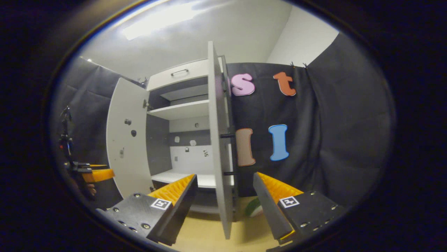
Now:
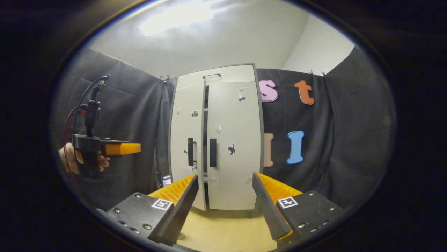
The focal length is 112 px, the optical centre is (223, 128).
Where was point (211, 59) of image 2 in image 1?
[190, 59]
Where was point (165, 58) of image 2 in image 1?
[145, 61]
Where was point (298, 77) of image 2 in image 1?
[277, 69]
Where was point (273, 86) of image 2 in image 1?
[250, 80]
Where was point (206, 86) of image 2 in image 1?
[175, 83]
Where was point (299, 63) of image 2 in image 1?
[281, 56]
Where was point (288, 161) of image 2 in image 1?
[272, 157]
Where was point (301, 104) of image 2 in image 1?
[282, 96]
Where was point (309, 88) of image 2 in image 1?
[290, 79]
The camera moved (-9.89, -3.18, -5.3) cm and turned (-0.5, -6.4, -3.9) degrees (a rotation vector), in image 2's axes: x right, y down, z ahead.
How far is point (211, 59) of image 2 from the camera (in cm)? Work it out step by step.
Match in image 1: (190, 59)
Lens distortion: too large to triangulate
Estimated depth ≈ 187.2 cm
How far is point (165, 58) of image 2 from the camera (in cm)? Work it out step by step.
Match in image 1: (145, 61)
Lens distortion: too large to triangulate
Estimated depth ≈ 161.7 cm
